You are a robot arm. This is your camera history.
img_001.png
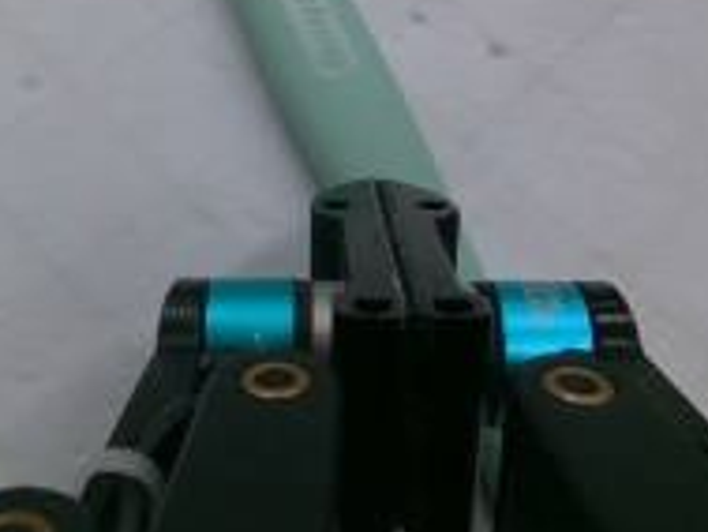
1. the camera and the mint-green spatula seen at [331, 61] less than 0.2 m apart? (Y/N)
Y
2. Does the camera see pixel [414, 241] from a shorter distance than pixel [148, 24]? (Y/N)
Y
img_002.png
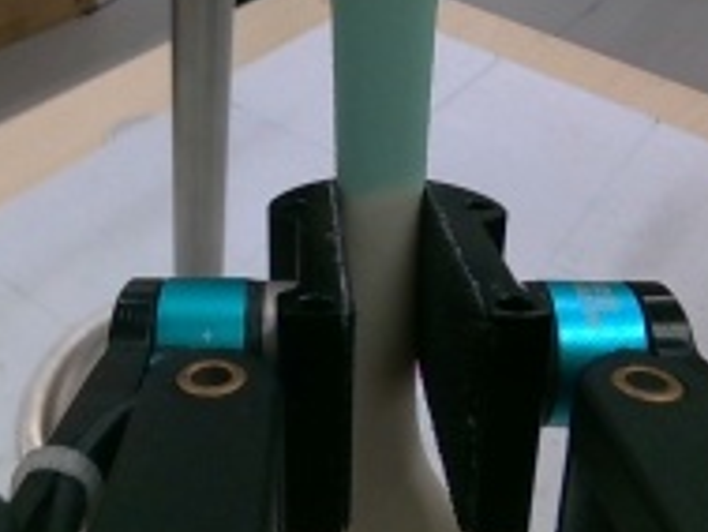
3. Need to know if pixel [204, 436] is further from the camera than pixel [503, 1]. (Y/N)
N
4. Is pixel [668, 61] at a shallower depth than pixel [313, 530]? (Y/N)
N
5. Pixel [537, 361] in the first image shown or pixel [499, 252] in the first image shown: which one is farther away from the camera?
Pixel [499, 252] in the first image shown lies farther out.
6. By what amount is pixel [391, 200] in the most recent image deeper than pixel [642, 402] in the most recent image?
My estimate is 0.028 m.
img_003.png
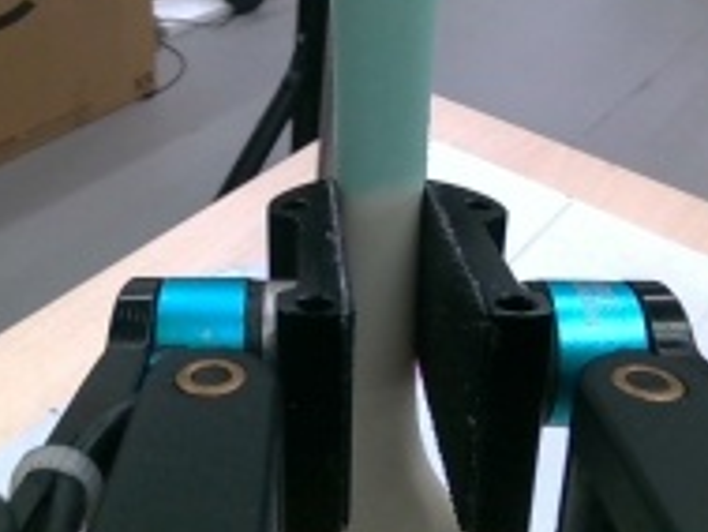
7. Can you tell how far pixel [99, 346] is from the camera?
It's about 0.487 m away.
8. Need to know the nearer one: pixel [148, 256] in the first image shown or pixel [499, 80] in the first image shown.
That would be pixel [148, 256] in the first image shown.
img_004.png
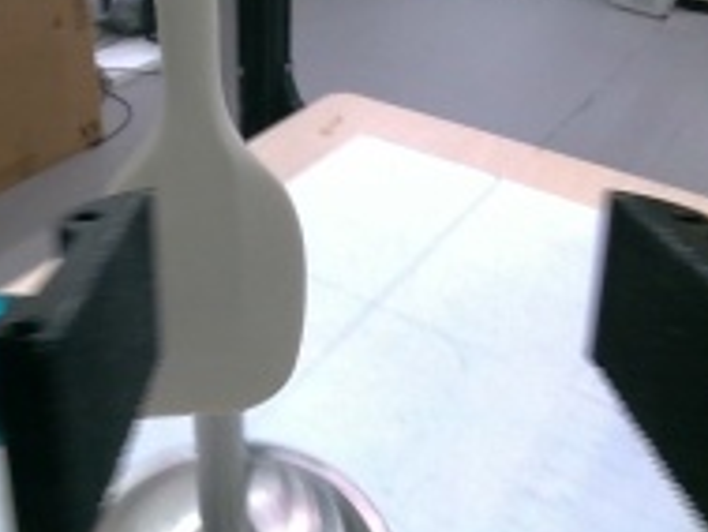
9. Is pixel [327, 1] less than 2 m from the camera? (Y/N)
N
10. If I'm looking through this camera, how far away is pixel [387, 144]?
It's about 0.692 m away.
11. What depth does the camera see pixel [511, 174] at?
Close to 0.671 m.
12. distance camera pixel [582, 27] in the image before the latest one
The camera is 2.624 m from pixel [582, 27] in the image before the latest one.
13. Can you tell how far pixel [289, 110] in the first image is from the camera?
It's about 0.118 m away.
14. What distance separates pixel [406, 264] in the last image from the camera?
Pixel [406, 264] in the last image sits about 0.549 m away.
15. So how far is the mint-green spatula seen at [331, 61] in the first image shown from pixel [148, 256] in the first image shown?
~0.037 m
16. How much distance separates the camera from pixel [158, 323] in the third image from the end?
That's 0.079 m.
